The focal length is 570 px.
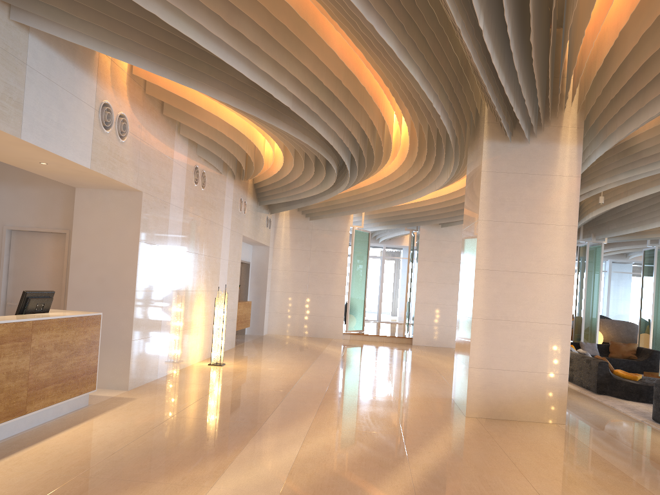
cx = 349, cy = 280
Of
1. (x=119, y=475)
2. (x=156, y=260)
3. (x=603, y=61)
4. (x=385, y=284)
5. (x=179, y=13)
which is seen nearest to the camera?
(x=119, y=475)

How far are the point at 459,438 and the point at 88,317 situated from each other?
4.24m

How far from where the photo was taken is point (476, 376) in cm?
723

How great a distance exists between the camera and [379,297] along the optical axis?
24.5 metres

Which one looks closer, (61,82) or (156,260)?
(61,82)

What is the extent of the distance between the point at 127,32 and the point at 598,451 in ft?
20.3

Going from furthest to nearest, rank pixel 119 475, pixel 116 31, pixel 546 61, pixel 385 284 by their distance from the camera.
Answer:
pixel 385 284 > pixel 546 61 > pixel 116 31 > pixel 119 475

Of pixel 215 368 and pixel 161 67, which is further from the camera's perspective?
pixel 215 368

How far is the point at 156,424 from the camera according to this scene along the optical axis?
5843mm

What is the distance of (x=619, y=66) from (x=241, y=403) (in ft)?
18.8

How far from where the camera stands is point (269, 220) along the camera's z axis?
653 inches

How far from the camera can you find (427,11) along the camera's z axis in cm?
485

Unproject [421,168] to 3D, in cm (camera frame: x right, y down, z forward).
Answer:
(137, -214, 1093)

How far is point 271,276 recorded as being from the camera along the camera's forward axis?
17292 mm

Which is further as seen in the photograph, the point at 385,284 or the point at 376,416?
the point at 385,284

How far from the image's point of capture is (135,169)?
720cm

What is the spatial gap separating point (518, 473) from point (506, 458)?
1.45ft

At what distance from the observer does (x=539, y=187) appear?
7.25 m

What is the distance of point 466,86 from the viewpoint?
664 centimetres

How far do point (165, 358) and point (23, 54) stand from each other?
4.99 m

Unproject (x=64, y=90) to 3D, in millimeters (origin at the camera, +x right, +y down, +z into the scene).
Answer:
(-2740, -1822, 5483)

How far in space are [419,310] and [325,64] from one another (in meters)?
11.5

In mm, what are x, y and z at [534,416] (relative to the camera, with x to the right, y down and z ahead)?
(2326, 1706, 7193)
